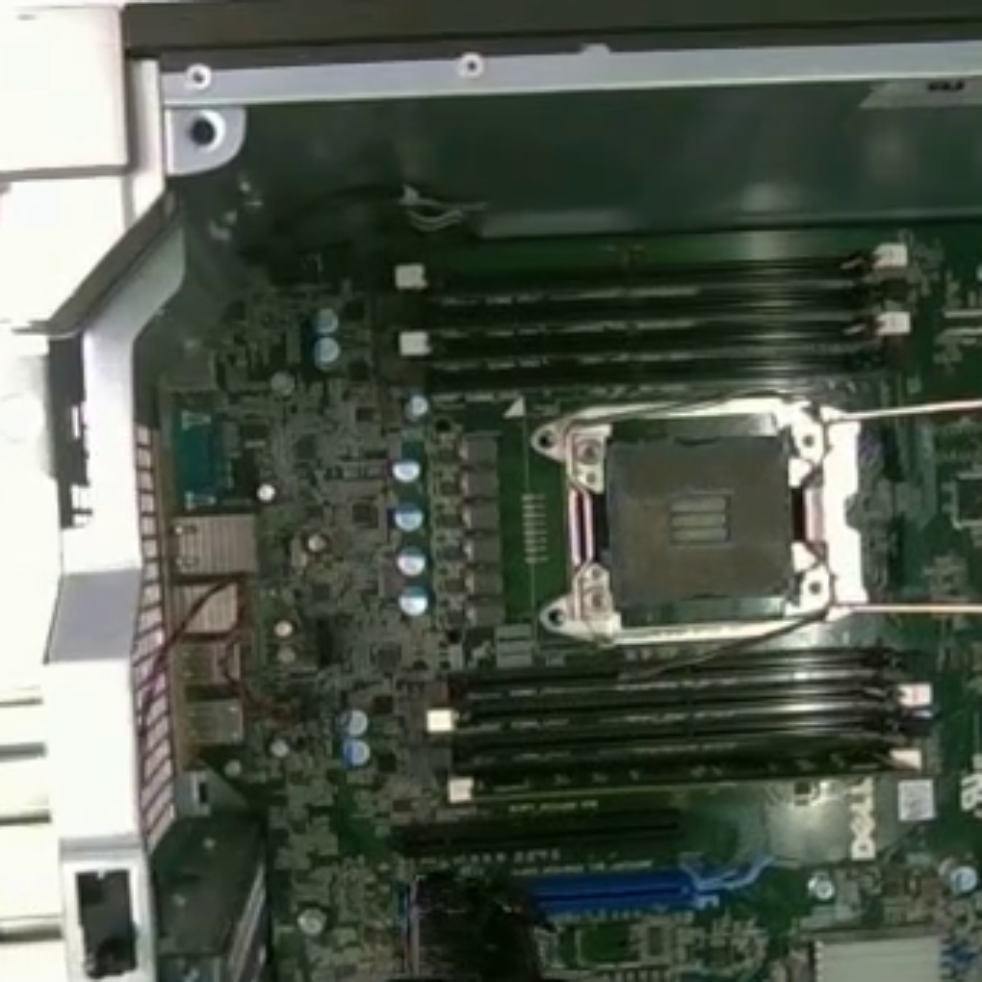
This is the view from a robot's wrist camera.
What's the camera depth reading for the square CPU socket?
A: 663 mm B: 360 mm C: 1223 mm
B
Measure the square CPU socket at (697, 509) to the motherboard at (665, 587), straight line.
A: 12 mm B: 27 mm
B
The square CPU socket less wide than 30 mm?
A: No B: Yes
A
what depth is the motherboard at (665, 587) at
A: 83 mm B: 752 mm C: 360 mm D: 172 mm
C
